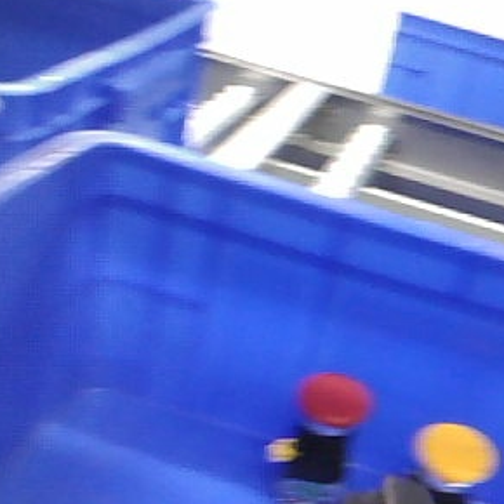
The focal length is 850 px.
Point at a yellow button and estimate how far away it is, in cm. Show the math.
Position in the image: (456, 456)
Edge pixels: (414, 454), (497, 454)
Size in pixels = 497 - 414 = 83 px
Actual size: about 4.1 cm
Distance from the camera = focal length * actual size / size in pixels = 850 * 4.1 / 83 = 42.0 cm
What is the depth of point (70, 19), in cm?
72.5
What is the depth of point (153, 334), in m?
0.478
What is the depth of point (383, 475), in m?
0.494
